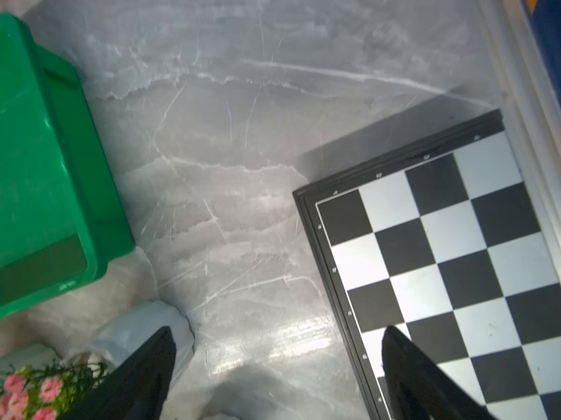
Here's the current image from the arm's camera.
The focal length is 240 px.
Input: Would moving the gripper 0.1 meters in its pointing direction leave it still before the black-and-grey checkered board seen at <458, 254>? (Y/N)
Output: N.
Input: What distance along the pointing axis separates the jaws from the pot seen at <144, 327>? Give it in meters.
Output: Approximately 0.090 meters.
Input: left or right of the gripper, the pot seen at <144, 327>?
Output: Left.
